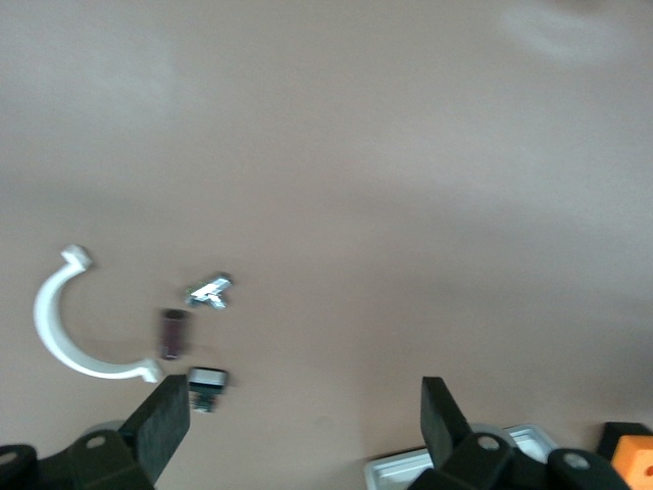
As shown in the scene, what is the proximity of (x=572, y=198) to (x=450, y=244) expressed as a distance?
0.603ft

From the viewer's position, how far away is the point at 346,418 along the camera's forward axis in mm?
598

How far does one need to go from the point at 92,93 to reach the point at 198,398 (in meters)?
0.402

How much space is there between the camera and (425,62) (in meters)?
0.474

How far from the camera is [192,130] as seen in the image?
0.464 meters

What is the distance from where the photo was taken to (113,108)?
1.470 feet

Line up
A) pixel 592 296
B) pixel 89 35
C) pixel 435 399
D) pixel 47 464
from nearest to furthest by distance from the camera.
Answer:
pixel 47 464 < pixel 435 399 < pixel 89 35 < pixel 592 296

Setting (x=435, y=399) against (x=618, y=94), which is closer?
(x=435, y=399)

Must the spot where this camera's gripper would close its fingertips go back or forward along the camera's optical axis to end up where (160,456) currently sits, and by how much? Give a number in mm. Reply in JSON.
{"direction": "back", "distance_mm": 38}

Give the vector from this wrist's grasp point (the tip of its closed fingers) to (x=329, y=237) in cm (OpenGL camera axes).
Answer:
(0.9, 7.8, -35.4)

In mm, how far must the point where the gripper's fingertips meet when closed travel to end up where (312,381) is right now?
429

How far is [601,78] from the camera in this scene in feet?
1.654

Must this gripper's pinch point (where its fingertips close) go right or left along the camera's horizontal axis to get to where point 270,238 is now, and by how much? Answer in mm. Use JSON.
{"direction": "left", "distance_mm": 65}

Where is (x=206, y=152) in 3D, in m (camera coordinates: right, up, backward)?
(-0.148, 0.116, -0.473)

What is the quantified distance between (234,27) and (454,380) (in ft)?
1.848

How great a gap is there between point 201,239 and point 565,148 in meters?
0.493

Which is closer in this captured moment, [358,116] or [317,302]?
[358,116]

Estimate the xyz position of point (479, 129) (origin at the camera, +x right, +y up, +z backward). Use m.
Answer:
(0.191, 0.154, -0.503)

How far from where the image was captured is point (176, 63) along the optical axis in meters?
0.443

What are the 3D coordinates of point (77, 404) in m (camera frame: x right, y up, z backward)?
(-0.349, -0.215, -0.541)

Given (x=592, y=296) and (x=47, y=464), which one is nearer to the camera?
(x=47, y=464)

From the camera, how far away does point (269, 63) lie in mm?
454

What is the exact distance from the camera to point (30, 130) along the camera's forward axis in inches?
17.50

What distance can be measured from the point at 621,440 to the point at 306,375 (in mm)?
523

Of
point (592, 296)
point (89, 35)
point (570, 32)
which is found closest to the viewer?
point (89, 35)

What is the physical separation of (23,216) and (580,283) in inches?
29.59

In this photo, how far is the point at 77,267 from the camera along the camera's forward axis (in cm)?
46.9
